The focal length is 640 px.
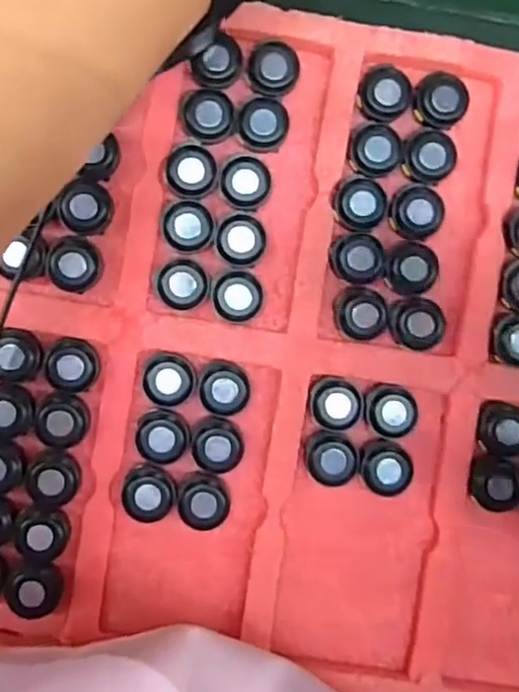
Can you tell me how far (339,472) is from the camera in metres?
0.365

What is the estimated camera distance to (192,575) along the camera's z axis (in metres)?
0.374

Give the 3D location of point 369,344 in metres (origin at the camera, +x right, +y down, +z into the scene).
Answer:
(0.062, -0.002, 0.368)

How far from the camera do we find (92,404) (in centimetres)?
35.8

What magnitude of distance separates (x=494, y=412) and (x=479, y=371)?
26 millimetres

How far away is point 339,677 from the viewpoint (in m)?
0.385

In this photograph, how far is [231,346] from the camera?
354 mm

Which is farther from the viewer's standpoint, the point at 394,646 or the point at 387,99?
the point at 394,646

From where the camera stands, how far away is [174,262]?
356 millimetres

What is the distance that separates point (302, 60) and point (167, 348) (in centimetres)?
17.8

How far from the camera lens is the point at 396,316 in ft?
1.188

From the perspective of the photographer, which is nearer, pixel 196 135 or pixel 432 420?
pixel 196 135

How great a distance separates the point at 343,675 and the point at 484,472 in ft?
0.461

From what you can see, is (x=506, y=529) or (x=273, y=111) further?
(x=506, y=529)

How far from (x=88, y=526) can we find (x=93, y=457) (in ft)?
0.128

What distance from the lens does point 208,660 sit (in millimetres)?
313

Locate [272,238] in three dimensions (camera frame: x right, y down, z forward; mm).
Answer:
(7, -63, 366)

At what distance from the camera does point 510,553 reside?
38.4cm

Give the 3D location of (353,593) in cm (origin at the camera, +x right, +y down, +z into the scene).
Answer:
(5.3, 14.1, 38.7)

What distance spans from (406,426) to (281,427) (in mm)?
68

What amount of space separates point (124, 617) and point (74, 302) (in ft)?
0.591
